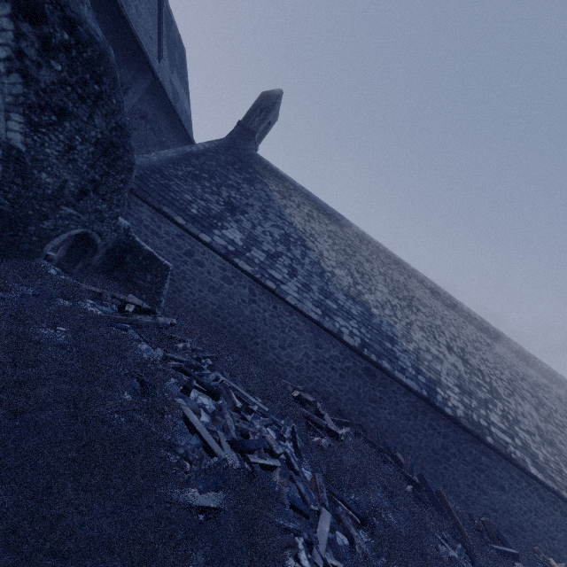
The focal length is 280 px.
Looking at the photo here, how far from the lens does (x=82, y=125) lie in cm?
507

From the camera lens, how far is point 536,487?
11281mm

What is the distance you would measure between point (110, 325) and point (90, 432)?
352 centimetres

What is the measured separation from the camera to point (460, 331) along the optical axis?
15812 mm

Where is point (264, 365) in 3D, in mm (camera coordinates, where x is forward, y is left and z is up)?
(10266, 690, -2967)

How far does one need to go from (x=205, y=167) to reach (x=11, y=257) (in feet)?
32.6

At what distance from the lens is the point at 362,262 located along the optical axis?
601 inches

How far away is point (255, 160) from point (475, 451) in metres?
17.6

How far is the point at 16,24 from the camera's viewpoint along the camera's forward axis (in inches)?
142

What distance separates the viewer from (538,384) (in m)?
16.3

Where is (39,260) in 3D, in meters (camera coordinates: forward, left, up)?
(6.03, 5.19, 0.48)

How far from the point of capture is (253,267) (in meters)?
11.0

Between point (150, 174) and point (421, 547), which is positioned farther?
point (150, 174)

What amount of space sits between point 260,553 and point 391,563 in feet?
9.97

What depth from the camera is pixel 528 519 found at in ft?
36.9

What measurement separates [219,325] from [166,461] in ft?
25.2

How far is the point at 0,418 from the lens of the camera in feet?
9.09

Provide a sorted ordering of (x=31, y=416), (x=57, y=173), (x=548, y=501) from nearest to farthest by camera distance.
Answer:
1. (x=31, y=416)
2. (x=57, y=173)
3. (x=548, y=501)

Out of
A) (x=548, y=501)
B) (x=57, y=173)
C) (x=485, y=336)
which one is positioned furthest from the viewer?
(x=485, y=336)

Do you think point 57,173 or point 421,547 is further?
point 421,547

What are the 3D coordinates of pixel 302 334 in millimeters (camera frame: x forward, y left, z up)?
(10969, -737, -1971)

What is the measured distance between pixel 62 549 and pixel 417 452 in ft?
40.1

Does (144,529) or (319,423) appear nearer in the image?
(144,529)
